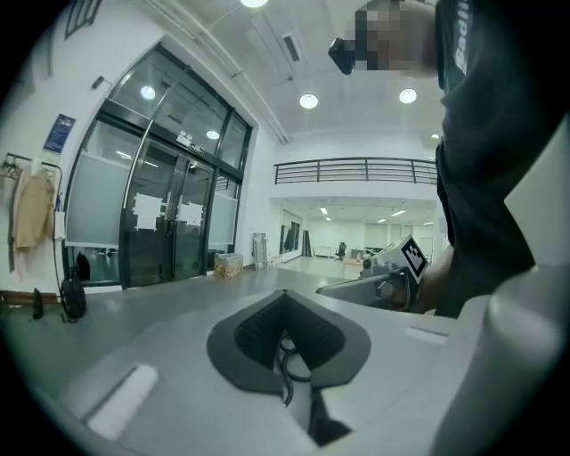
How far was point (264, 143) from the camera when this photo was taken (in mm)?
4136

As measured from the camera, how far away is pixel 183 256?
7.427 feet

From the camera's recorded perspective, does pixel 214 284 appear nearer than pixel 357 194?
Yes

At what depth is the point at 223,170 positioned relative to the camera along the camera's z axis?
9.943 feet

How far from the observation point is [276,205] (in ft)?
17.00

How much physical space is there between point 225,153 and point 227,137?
510 millimetres

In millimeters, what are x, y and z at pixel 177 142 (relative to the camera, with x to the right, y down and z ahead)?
(-1970, -1554, 1847)

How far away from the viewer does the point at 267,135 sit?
4.21 metres

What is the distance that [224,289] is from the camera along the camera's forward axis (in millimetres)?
2242

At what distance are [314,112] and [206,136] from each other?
337.6cm

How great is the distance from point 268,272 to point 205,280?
179.6 centimetres

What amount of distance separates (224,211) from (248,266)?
1.74 m

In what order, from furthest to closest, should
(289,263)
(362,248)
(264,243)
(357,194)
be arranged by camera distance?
(362,248), (289,263), (264,243), (357,194)

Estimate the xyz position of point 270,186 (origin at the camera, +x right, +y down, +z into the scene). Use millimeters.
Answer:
(-500, -1396, 4619)

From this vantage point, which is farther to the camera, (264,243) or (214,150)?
(264,243)

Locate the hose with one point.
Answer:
[289, 388]

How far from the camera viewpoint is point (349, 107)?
3.04 meters

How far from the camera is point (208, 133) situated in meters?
2.58
